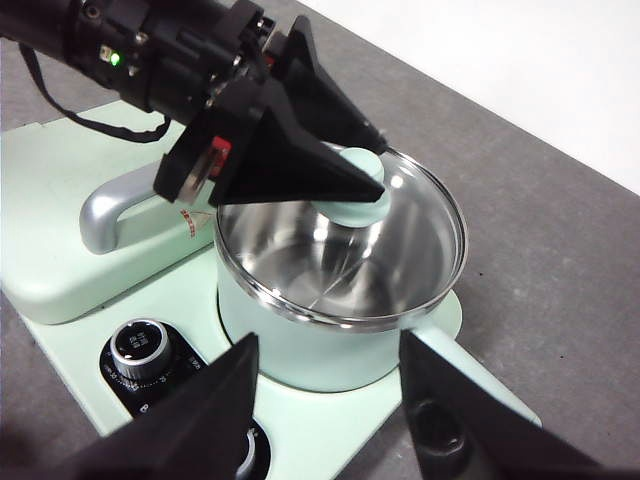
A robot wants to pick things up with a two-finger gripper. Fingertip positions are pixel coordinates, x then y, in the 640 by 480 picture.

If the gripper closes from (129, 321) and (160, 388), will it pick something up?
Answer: Yes

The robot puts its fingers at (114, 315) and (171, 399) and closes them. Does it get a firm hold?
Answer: Yes

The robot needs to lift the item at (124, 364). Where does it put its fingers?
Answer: [[102, 374], [182, 338]]

